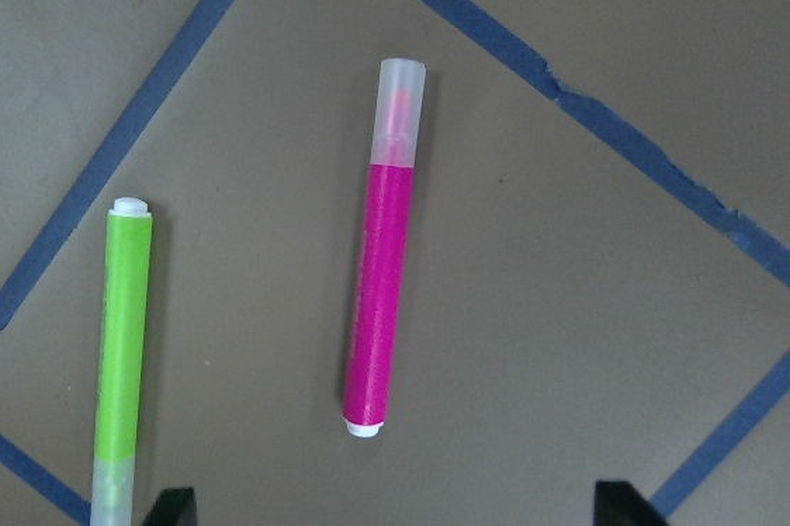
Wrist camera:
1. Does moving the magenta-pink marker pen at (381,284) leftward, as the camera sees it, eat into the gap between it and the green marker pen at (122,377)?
yes
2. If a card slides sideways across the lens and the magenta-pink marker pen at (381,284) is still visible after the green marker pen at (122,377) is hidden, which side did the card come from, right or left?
left
